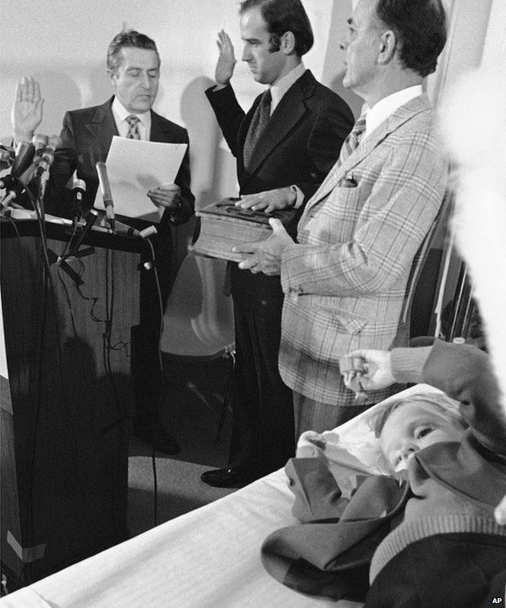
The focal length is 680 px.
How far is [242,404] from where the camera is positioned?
8.05ft

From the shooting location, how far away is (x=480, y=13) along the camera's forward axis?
2781 mm

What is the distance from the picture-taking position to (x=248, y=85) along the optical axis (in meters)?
2.59

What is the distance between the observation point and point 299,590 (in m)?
1.02

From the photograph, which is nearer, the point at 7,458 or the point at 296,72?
the point at 7,458

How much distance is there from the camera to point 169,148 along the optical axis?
2.19 metres

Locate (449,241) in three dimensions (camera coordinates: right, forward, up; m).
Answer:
(0.86, 2.97, 0.27)

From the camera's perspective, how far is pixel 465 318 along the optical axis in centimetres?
288

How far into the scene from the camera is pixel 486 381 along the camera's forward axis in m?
0.92

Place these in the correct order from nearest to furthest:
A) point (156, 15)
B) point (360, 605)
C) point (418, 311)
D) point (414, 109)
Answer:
point (360, 605), point (414, 109), point (156, 15), point (418, 311)

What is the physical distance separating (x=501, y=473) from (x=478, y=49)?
239 centimetres

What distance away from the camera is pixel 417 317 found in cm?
315

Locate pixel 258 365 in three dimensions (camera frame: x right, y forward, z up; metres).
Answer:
(0.02, 2.33, -0.21)

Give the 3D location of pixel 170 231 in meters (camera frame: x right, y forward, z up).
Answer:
(-0.30, 2.46, 0.26)

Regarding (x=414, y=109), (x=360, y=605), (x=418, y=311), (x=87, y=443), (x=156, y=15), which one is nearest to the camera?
(x=360, y=605)

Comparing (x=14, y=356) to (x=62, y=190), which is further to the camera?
(x=62, y=190)

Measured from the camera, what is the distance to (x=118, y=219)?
7.33ft

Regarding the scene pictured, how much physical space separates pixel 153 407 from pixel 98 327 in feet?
2.90

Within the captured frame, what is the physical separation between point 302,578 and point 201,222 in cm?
120

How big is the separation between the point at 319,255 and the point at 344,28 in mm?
1464

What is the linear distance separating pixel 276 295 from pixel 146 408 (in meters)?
0.78

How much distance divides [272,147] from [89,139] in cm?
58

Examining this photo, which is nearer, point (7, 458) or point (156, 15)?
point (7, 458)
